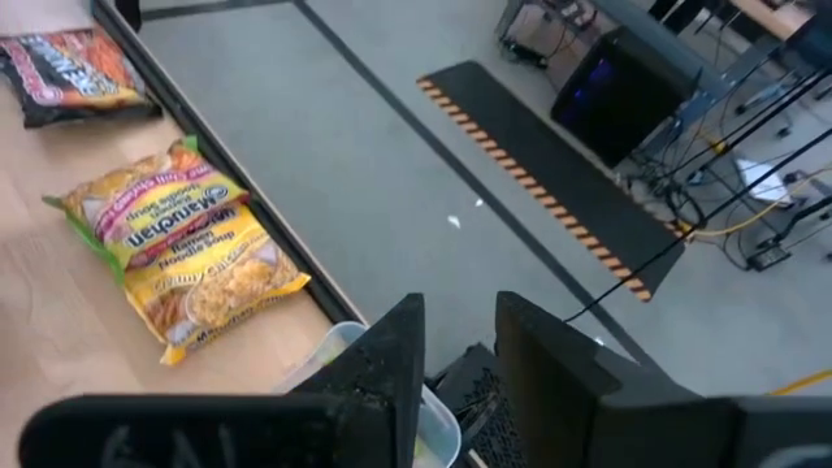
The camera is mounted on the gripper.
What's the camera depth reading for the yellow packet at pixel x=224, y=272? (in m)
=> 0.377
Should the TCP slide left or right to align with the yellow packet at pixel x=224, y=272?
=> left
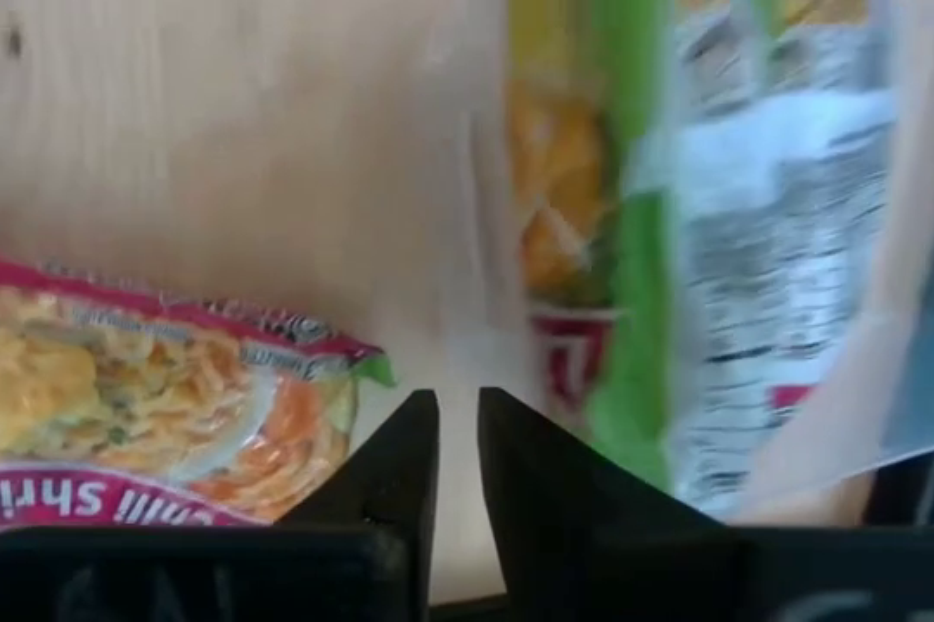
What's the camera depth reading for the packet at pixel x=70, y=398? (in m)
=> 0.131
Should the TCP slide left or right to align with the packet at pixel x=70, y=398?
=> left
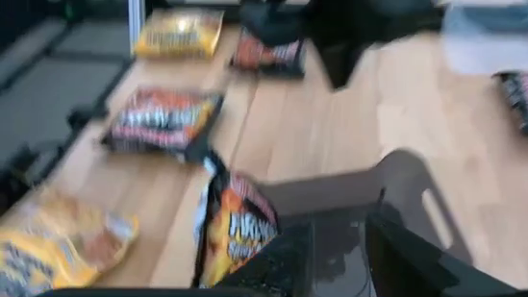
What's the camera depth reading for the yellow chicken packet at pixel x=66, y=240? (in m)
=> 0.304
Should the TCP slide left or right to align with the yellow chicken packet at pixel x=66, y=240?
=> left
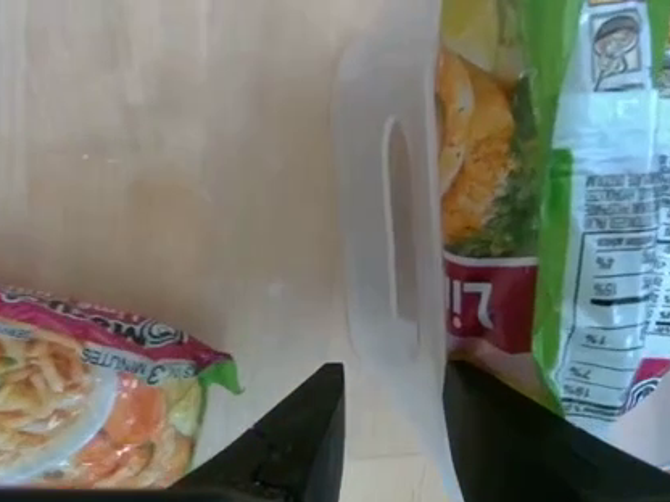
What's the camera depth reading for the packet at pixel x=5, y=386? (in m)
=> 0.128
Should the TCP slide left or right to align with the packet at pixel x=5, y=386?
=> left
